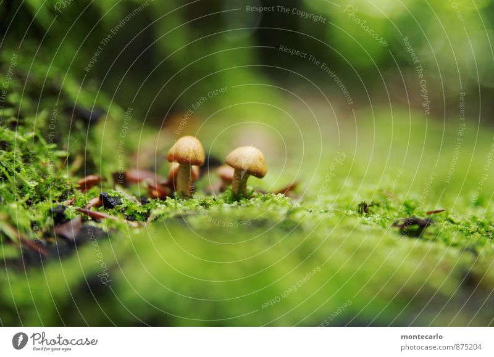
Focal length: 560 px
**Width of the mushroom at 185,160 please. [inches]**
0.6 inches.

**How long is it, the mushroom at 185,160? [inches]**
1.0 inches.

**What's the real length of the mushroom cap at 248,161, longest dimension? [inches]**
0.6 inches.

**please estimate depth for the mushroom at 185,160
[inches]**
8.9 inches.

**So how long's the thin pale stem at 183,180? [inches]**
0.6 inches.

